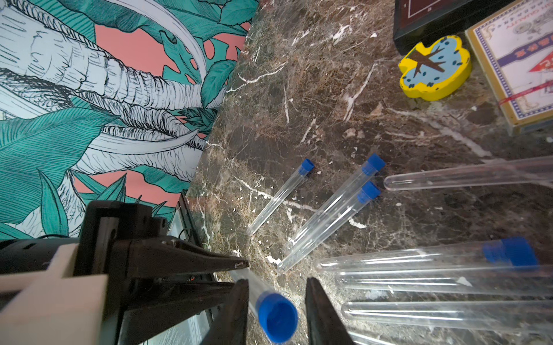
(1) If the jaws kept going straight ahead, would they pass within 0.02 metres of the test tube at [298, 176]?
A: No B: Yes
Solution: A
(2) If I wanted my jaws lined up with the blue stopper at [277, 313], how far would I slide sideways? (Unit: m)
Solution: 0.001 metres to the right
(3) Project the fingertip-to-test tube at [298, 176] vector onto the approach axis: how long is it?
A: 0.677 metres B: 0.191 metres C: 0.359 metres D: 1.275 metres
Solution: B
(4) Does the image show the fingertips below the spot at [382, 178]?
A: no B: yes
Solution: B
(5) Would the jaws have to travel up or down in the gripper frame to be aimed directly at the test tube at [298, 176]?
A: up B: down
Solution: B
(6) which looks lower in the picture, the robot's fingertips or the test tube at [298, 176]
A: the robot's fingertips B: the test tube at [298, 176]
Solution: A
